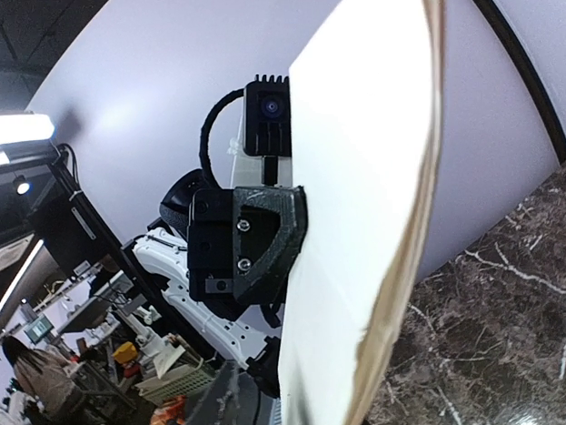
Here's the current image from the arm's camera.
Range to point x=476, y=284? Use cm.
approximately 46.3 cm

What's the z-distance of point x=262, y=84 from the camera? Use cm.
approximately 19.0 cm

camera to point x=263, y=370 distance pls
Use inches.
approximately 17.0 in

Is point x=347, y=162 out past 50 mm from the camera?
yes

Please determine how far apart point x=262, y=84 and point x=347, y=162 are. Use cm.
approximately 13.9 cm

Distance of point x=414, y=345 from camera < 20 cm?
no

